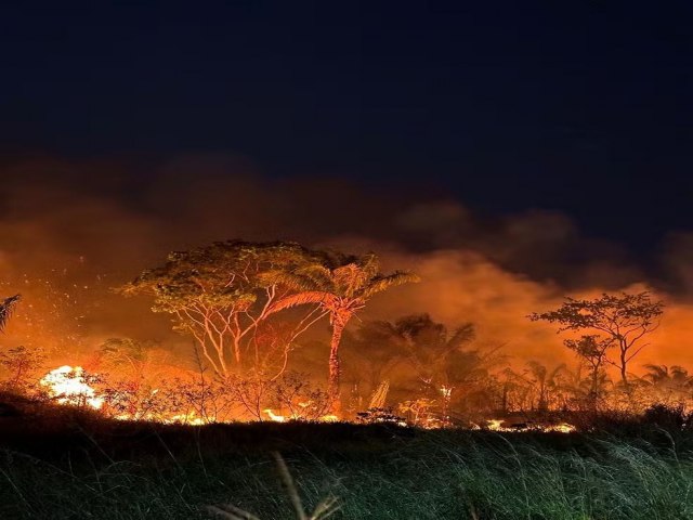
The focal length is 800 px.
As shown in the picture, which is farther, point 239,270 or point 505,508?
point 239,270

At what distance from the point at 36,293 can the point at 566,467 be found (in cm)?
2319

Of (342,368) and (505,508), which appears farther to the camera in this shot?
(342,368)

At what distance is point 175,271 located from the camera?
925 inches

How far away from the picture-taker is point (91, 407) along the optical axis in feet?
53.4

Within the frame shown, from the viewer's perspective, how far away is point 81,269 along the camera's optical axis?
30.4 m

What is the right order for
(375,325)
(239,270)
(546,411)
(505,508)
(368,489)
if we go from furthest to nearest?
(375,325) → (239,270) → (546,411) → (368,489) → (505,508)

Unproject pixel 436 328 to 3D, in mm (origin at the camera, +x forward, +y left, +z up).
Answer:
(32219, -3622, -2754)

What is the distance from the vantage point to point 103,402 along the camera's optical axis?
56.4ft

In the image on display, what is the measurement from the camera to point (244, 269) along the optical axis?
24.4 m

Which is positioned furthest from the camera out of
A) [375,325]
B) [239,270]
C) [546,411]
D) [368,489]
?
[375,325]

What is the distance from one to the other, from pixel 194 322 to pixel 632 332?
17.5 metres

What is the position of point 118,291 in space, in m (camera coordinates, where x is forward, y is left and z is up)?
(24.39, 6.91, -0.97)

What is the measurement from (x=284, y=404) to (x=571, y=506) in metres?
16.2

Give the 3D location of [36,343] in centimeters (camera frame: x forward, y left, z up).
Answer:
(2719, 1049, -284)

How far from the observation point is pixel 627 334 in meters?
32.0

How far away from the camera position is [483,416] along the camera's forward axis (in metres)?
21.6

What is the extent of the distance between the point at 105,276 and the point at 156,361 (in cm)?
417

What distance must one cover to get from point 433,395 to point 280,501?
25387 mm

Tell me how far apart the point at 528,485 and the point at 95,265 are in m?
26.5

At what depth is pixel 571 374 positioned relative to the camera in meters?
34.8

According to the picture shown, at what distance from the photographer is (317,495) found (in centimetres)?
620

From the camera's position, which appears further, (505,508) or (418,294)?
(418,294)
